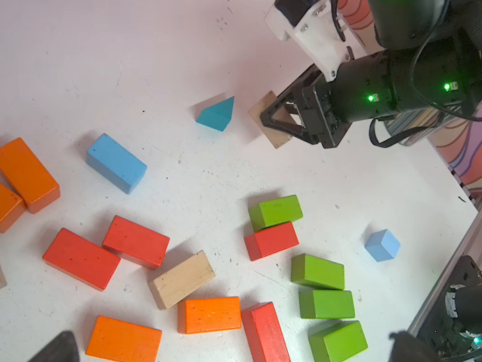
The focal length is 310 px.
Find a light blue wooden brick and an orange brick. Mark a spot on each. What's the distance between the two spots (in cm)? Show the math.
Light blue wooden brick: at (117, 165), depth ≈ 33.4 cm
Orange brick: at (14, 159), depth ≈ 29.2 cm
Difference in the image plane ≈ 8.1 cm
Depth difference = 33.4 - 29.2 = 4.2 cm
Straight-line distance = √(difference in the image plane² + depth difference²) = √(8.1² + 4.2²) = 9.1 cm
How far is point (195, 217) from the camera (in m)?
0.373
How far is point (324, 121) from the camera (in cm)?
31.1
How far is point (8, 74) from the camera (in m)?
0.345
